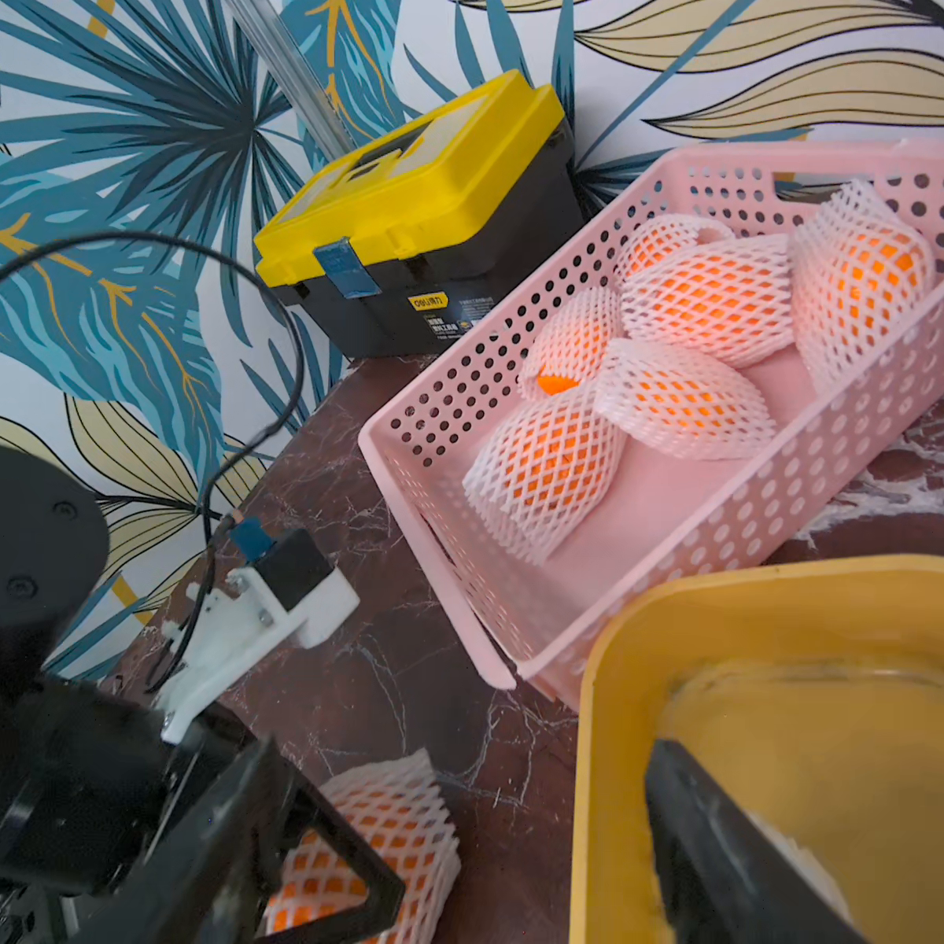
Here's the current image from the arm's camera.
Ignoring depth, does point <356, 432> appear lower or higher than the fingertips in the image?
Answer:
higher
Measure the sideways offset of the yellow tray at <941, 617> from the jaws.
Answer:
right 0.179 meters
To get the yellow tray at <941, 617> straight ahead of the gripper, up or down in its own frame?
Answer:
down
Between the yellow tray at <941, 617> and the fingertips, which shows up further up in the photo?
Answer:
the yellow tray at <941, 617>
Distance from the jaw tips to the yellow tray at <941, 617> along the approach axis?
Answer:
roughly 0.092 meters
